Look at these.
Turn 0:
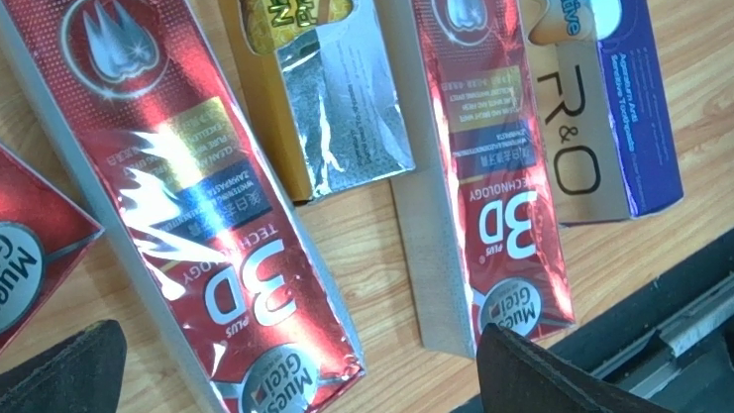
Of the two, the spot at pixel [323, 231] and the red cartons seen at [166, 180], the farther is the spot at pixel [323, 231].
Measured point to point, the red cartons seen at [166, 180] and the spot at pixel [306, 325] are 0.07 meters apart.
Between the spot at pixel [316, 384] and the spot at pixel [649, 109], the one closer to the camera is the spot at pixel [316, 384].
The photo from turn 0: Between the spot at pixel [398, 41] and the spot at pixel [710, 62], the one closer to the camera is the spot at pixel [398, 41].
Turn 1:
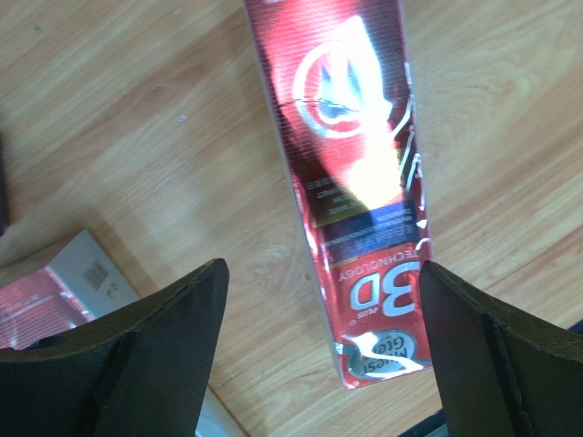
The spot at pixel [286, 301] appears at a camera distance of 0.23 meters.
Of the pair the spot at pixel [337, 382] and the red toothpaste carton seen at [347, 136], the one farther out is the spot at pixel [337, 382].
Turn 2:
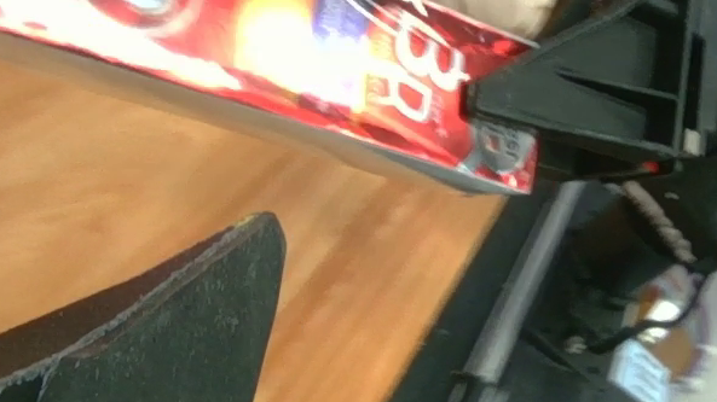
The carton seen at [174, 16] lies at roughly 0.23 meters from the camera.
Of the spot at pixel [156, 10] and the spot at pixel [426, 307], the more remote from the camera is the spot at pixel [426, 307].
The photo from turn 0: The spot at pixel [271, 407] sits 0.22 meters from the camera.
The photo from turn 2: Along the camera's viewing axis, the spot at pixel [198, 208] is 0.43 meters out.
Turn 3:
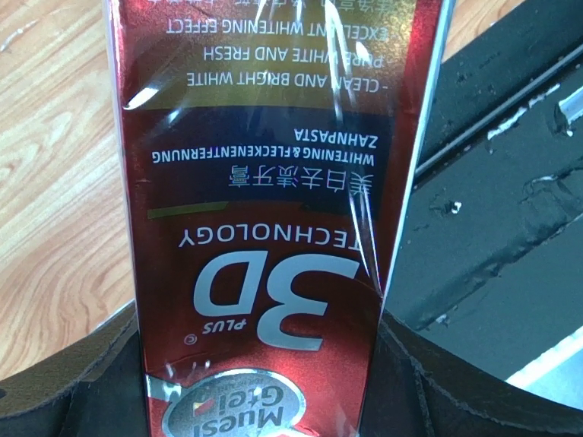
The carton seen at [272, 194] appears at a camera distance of 0.09 meters.
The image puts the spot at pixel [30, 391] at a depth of 0.07 meters.
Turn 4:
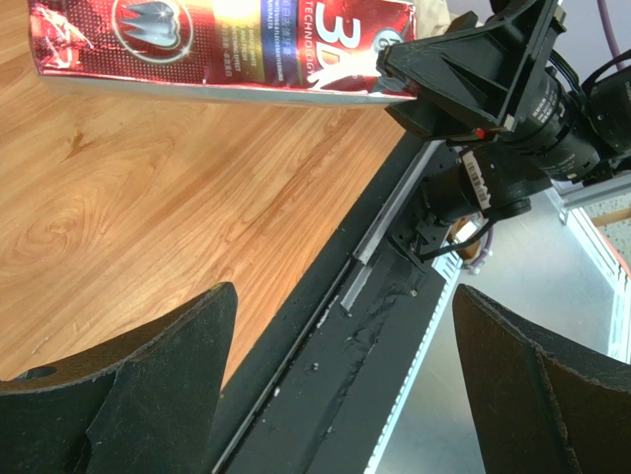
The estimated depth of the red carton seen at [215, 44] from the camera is 0.22 meters.
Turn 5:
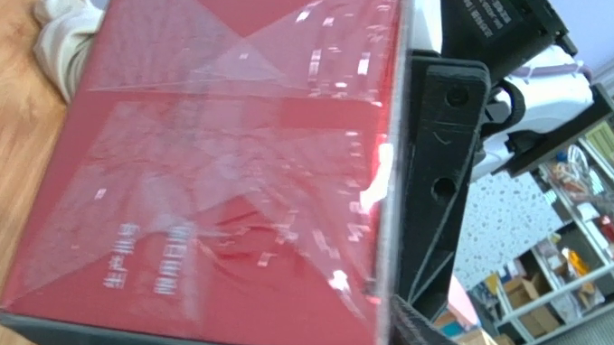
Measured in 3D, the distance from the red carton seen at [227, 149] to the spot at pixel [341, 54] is 0.02 meters.
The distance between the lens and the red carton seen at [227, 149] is 0.08 meters.
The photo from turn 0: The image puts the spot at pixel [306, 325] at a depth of 0.23 meters.
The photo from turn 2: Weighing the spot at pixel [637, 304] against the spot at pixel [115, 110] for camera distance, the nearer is the spot at pixel [115, 110].
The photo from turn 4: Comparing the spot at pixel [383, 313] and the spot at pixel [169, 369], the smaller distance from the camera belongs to the spot at pixel [169, 369].
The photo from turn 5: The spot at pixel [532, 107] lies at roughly 0.46 meters from the camera.
